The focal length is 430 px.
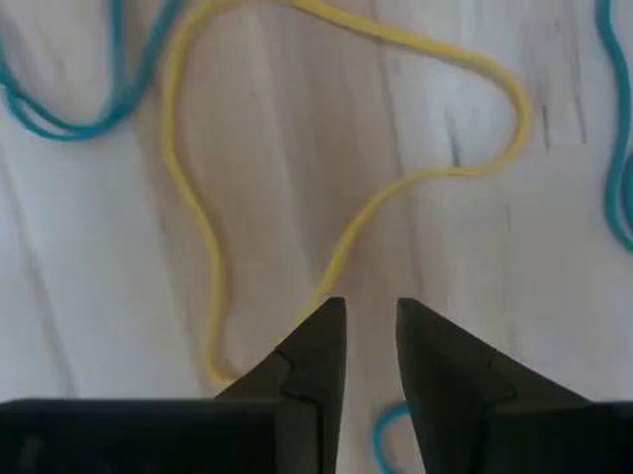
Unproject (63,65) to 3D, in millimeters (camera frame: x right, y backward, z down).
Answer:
(-76, -131, -52)

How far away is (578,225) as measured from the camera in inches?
4.91

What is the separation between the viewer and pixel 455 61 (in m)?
0.120

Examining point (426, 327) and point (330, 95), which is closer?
point (426, 327)

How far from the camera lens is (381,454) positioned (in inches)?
5.62

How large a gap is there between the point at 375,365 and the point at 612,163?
0.094 m

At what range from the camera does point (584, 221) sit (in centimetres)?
12.4

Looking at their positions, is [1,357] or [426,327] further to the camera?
[1,357]

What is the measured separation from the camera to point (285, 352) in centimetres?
7.4

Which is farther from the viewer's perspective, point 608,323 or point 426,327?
point 608,323

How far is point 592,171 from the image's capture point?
122mm

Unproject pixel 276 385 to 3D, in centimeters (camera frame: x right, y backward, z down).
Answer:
(-0.6, -6.3, 2.2)

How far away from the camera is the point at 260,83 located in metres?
0.127

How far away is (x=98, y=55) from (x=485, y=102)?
4.53 inches

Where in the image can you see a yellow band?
[194,203]

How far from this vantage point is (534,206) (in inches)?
4.92

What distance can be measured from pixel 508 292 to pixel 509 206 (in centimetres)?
2.7

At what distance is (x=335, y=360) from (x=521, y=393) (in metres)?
0.030
